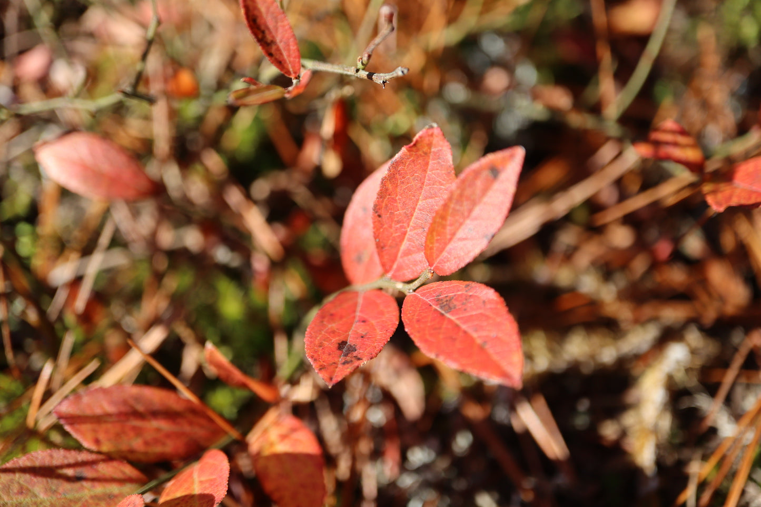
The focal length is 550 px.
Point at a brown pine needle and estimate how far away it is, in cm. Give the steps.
Location: (188, 393)
Opposite edges: (127, 339), (243, 440)
Size in pixels = √((243 - 127)² + (440 - 339)²) = 154 px
True size ≈ 4.0 cm
Depth = focal length · true size / size in pixels = 550 · 4.0 / 154 = 14.3 cm
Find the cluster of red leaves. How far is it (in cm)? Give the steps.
Location: (424, 247)
Opposite edges: (333, 384), (449, 145)
Size in pixels = √((449 - 333)² + (384 - 145)²) = 266 px
True size ≈ 5.5 cm
Depth = focal length · true size / size in pixels = 550 · 5.5 / 266 = 11.4 cm
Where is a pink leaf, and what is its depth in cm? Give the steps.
Location: (138, 423)
Opposite edges: (54, 411), (223, 434)
Size in pixels = √((223 - 54)² + (434 - 411)²) = 171 px
True size ≈ 4.2 cm
Depth = focal length · true size / size in pixels = 550 · 4.2 / 171 = 13.5 cm
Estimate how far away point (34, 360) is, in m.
0.18
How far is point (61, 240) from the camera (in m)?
0.20
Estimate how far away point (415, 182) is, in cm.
11.6
